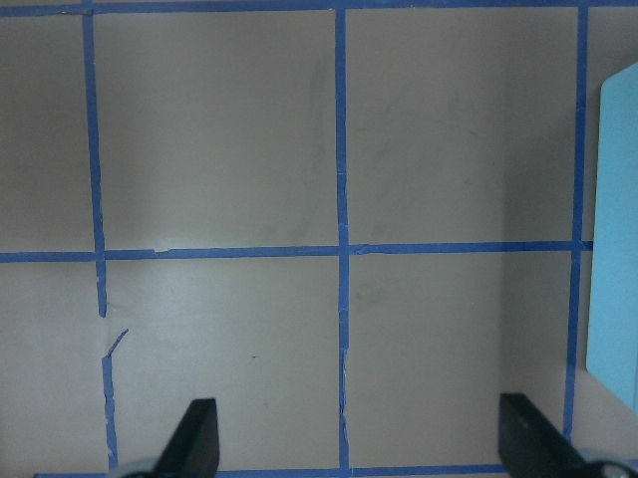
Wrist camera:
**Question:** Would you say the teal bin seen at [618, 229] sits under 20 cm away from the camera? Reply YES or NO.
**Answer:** NO

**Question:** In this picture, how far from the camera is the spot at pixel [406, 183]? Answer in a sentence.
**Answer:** The spot at pixel [406, 183] lies at roughly 46.0 cm from the camera.

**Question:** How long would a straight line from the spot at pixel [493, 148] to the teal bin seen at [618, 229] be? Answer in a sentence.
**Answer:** The distance of the spot at pixel [493, 148] from the teal bin seen at [618, 229] is about 13.5 cm.

